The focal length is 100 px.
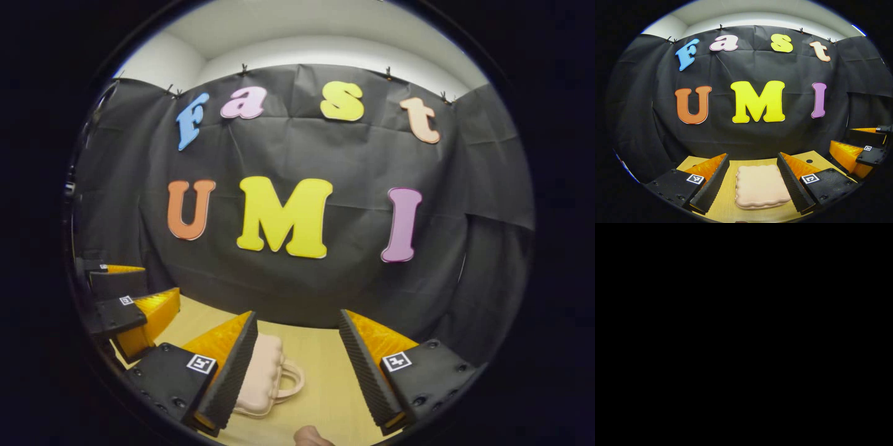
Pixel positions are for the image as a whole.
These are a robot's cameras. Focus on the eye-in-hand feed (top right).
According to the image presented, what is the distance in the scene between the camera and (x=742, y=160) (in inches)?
25.43

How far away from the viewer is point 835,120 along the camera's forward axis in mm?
573

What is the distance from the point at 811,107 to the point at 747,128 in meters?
0.482

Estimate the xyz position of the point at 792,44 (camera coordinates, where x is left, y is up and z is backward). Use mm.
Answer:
(-376, 640, -555)

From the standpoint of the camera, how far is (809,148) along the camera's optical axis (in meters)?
0.630

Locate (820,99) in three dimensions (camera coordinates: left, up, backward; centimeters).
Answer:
(-57.6, 11.0, -57.3)

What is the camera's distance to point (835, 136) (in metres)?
0.587

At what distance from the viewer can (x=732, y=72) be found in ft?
1.951

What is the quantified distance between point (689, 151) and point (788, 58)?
1.123m

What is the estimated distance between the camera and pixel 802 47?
1.806ft

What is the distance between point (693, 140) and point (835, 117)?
46.65 inches

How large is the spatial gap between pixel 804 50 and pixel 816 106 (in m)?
0.551

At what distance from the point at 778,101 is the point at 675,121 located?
2.550 feet

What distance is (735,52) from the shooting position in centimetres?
58.2

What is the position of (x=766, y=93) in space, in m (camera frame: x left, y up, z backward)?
(-0.137, 0.127, -0.594)

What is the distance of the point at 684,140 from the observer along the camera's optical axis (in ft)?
2.094

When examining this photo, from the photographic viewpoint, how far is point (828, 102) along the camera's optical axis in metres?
0.570

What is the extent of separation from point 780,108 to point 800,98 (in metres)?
0.163
